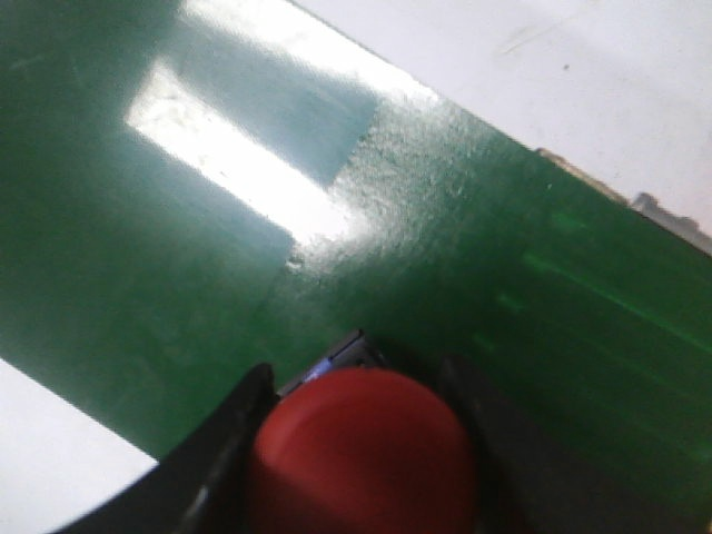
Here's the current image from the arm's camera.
The depth of the surface at [398, 243] is 17 cm.
In this image, the depth of the surface at [364, 230] is roughly 18 cm.
The camera is separated from the surface at [278, 217] by 18 cm.
The estimated depth of the surface at [338, 96] from the camera is 18 cm.
The distance of the surface at [259, 114] from the surface at [278, 217] is about 3 cm.
The estimated depth of the surface at [259, 114] from the camera is 18 cm.
